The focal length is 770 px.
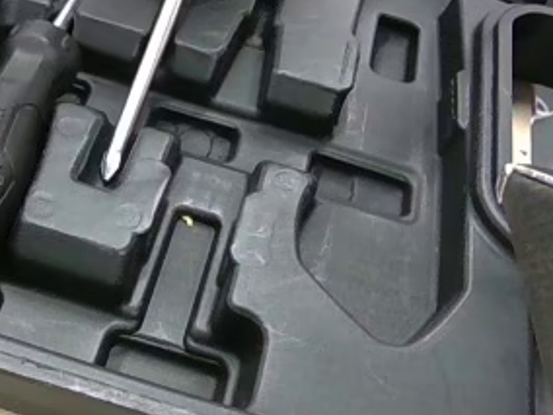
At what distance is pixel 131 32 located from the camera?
208 mm

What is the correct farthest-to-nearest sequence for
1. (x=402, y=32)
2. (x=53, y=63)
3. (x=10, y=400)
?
1. (x=402, y=32)
2. (x=53, y=63)
3. (x=10, y=400)

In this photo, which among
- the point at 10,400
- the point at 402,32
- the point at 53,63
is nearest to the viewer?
the point at 10,400

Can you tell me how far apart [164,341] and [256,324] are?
0.075 feet

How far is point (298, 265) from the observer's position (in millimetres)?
174

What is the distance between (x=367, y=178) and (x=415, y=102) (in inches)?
1.32

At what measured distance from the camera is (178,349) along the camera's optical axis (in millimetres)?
170

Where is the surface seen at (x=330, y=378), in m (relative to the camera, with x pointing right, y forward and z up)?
(0.010, 0.157, -0.035)

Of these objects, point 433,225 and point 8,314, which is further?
point 433,225

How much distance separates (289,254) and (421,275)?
40 millimetres

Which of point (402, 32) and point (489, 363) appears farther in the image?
point (402, 32)

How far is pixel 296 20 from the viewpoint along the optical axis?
0.744 feet

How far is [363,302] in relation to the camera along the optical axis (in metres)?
0.19

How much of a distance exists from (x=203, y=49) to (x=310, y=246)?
62 mm

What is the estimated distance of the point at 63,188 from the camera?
17.1 cm

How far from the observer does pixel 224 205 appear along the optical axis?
0.19 meters

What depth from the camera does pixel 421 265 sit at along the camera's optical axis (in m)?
0.20

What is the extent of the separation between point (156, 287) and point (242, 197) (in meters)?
0.03

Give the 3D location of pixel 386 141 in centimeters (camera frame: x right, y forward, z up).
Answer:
(3.1, 22.5, 1.9)

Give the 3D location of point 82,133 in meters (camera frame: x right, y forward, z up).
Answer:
(-0.047, 0.183, 0.018)

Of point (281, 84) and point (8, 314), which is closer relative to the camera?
point (8, 314)

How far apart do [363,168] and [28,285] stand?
98mm

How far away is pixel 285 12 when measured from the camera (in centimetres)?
22.8
